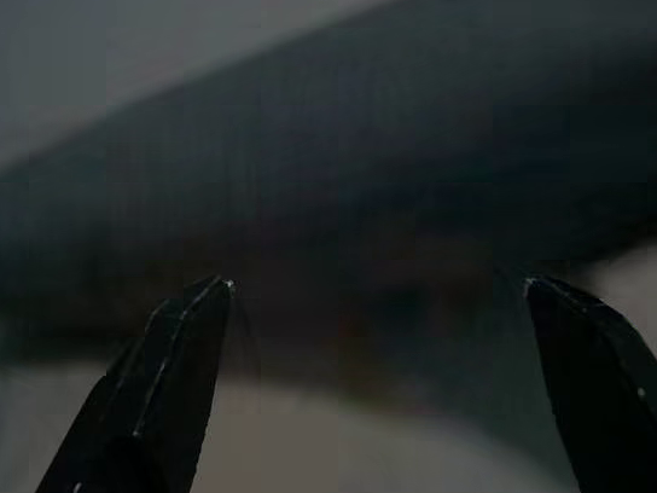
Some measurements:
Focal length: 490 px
> Based on this photo, what's the distance between point x=189, y=208 and point x=307, y=393?
1: 3.8 inches
2: 2.3 inches
3: 6.5 inches
1
> I want to know how far point x=189, y=208 is from the camera.
1: 8.1 inches
2: 30.3 inches
3: 15.7 inches
4: 58.5 inches
1
> Estimate depth: point x=379, y=370.
1: 9.2 inches
2: 5.1 inches
1
> From the viewpoint of this shot, is point x=605, y=451 under 7 inches away?
1: No
2: Yes
2
> If I'm looking through this camera, how far away is point x=215, y=215?
1: 4.9 inches
2: 2.9 inches
3: 8.1 inches
3
> how far is it point x=379, y=370 to point x=215, y=215
1: 4.1 inches
2: 2.3 inches
1
> what depth is point x=307, y=393 at
1: 19.2 inches
2: 41.7 inches
3: 8.8 inches
3
